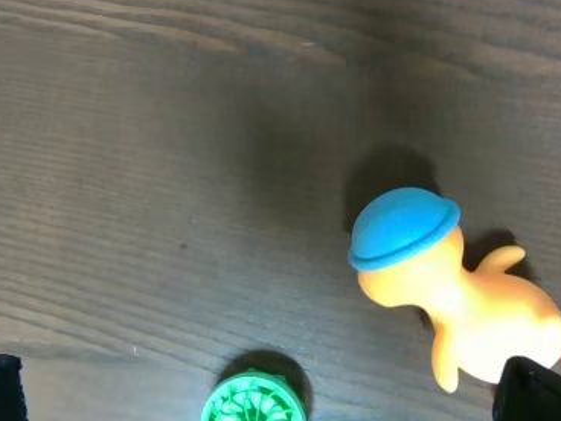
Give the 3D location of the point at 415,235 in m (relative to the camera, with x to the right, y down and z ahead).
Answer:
(0.057, 0.011, 0.213)

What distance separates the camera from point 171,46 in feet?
0.952

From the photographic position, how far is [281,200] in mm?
273

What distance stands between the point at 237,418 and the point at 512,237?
0.166m

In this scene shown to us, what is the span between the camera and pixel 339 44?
28.3 centimetres

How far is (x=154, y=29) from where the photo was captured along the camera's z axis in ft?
0.960

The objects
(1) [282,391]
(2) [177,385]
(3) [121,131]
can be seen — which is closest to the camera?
(1) [282,391]

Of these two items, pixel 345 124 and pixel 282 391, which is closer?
pixel 282 391

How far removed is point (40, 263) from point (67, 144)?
2.81 inches

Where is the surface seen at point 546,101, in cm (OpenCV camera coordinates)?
(14.1, -5.8, 27.0)

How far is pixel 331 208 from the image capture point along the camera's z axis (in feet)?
0.887

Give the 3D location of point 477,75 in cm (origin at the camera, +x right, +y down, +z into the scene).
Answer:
(10.7, -7.3, 27.4)

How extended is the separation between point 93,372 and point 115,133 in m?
0.136

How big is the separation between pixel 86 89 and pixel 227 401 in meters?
0.196

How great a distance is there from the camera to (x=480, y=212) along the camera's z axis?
0.264m

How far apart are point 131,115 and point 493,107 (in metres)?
0.202

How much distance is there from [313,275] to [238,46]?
0.138m

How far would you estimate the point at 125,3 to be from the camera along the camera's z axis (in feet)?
0.973

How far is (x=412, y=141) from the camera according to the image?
27.2 centimetres

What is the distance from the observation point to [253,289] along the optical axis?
10.52 inches

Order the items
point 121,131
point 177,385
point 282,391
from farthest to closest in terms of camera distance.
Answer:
point 121,131 > point 177,385 > point 282,391

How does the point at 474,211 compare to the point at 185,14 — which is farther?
the point at 185,14
